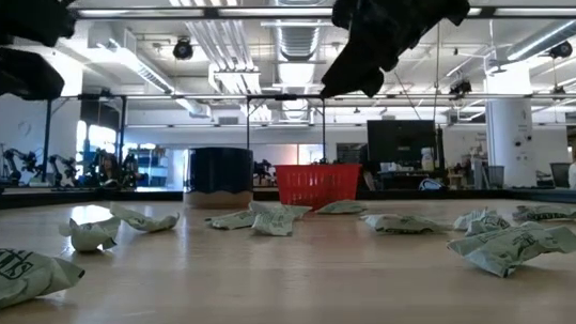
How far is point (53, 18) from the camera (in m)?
0.257
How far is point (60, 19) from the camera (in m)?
0.263
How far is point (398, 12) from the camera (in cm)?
35.3
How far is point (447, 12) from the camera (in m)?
0.451
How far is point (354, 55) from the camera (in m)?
0.413
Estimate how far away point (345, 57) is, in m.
0.412
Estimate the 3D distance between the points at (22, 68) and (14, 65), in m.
0.007
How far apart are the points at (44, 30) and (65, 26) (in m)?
0.018
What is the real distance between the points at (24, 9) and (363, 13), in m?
0.345
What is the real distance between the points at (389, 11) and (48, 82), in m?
0.330
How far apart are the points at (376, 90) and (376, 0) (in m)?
0.165
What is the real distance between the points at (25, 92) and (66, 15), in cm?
11.3
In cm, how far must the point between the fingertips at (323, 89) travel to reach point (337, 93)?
2.5
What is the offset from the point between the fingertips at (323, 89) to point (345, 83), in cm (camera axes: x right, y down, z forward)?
3.1, -1.0, 2.1
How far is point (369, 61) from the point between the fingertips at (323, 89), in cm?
6.5
